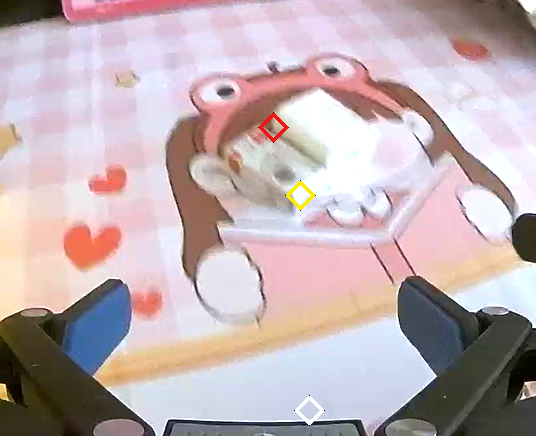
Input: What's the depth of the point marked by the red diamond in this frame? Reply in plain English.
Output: Maybe 12.3 in.
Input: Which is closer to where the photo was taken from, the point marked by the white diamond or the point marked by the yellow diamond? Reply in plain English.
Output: The point marked by the white diamond is in front.
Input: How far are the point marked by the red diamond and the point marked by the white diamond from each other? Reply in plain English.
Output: It's about 6.9 in.
